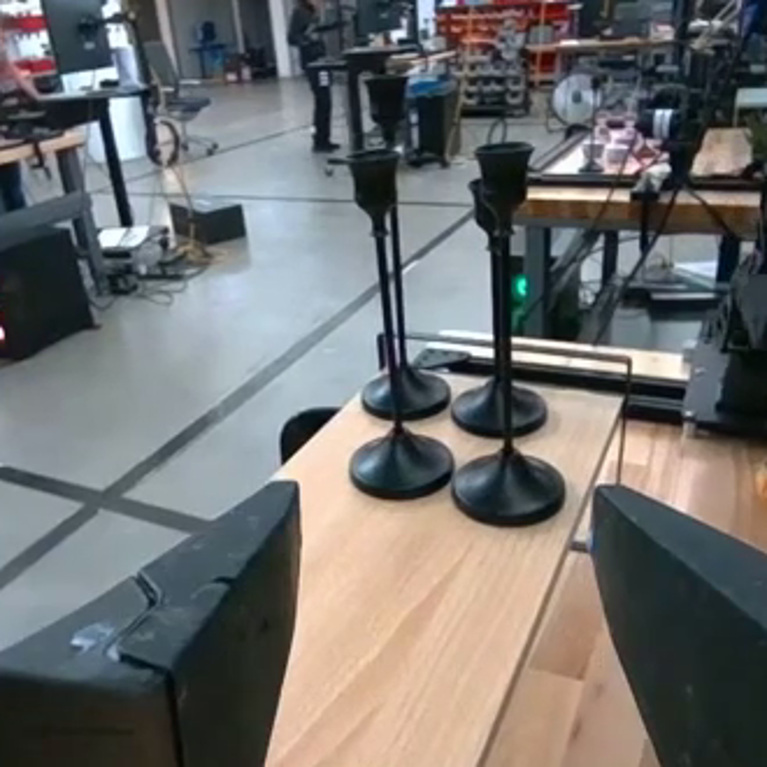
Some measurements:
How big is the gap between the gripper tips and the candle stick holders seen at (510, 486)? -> 13.8 inches
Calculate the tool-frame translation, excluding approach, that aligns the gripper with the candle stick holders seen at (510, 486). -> right: 2.6 inches and down: 5.8 inches
